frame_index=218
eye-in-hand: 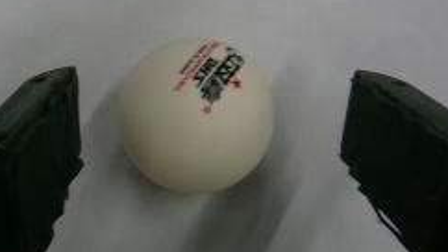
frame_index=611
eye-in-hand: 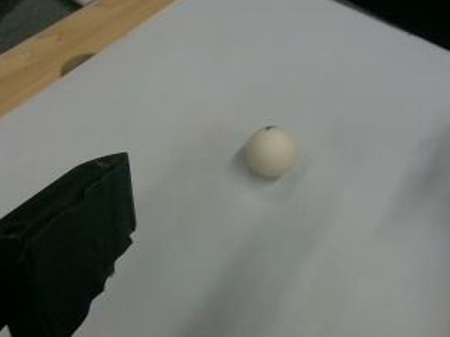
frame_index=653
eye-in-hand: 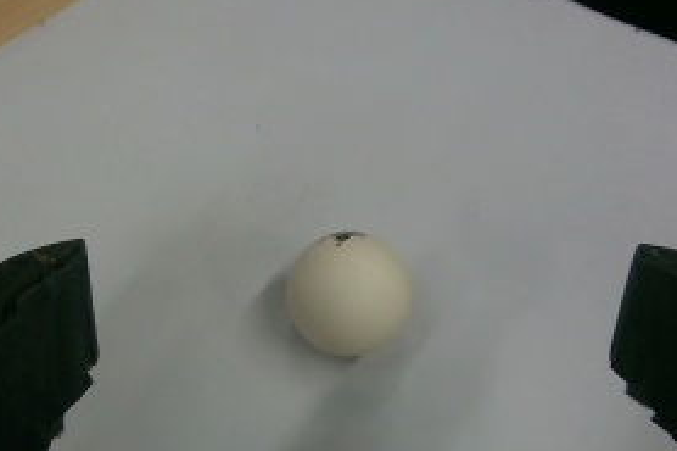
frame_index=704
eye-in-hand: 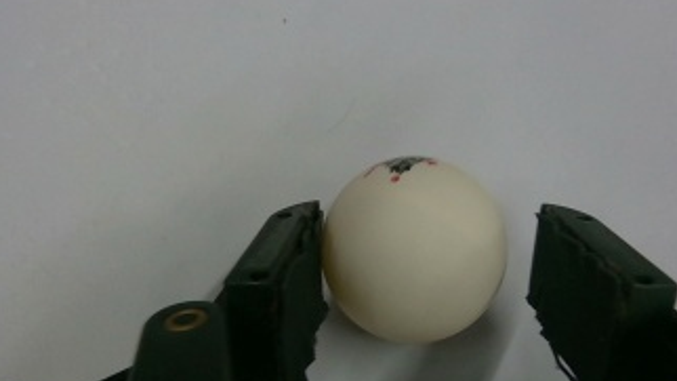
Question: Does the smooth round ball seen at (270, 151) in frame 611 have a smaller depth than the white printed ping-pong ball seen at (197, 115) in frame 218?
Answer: no

